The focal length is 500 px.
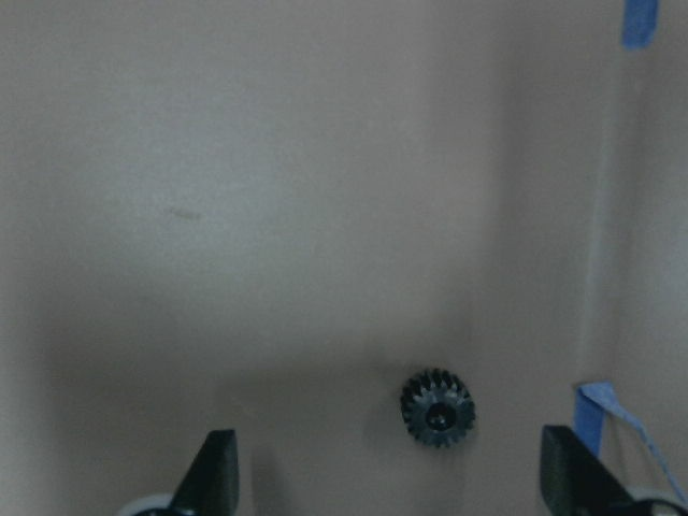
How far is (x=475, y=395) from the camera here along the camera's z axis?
0.171 meters

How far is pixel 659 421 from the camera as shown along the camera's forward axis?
0.176 meters

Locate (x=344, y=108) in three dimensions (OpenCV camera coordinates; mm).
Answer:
(-2, -44, 149)

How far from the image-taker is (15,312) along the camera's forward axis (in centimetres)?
16.1

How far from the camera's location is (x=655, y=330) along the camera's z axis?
168 millimetres

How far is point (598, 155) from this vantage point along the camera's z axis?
154mm

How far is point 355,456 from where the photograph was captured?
17.5cm

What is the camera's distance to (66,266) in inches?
6.22

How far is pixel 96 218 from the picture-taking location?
15.5 centimetres

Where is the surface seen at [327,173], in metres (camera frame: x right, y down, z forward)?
(-0.008, -0.026, 0.153)

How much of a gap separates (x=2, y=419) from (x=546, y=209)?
0.193 meters

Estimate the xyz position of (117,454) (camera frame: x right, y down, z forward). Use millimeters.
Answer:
(-81, 68, 173)

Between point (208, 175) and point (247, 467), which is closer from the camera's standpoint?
point (208, 175)

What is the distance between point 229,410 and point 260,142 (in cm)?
8.9

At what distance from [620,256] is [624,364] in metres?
0.038

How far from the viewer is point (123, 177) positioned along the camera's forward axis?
0.499 feet

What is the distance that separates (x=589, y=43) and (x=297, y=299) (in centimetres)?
11.7

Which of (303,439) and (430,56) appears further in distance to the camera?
(303,439)

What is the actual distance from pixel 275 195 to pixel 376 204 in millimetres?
31

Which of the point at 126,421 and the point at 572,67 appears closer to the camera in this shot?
the point at 572,67
